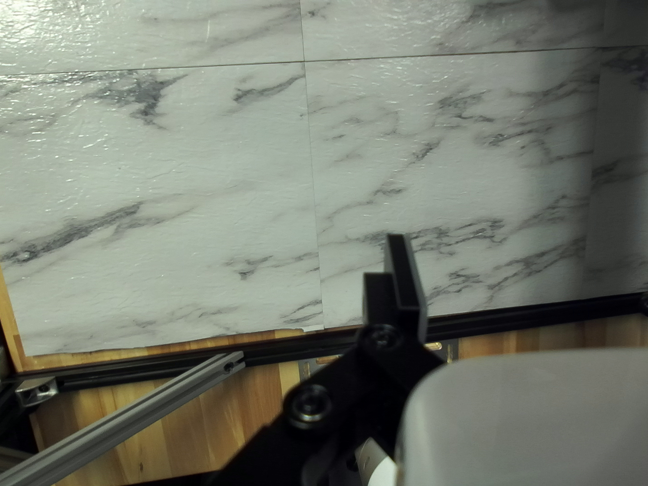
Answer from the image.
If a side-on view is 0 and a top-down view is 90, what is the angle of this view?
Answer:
approximately 73°
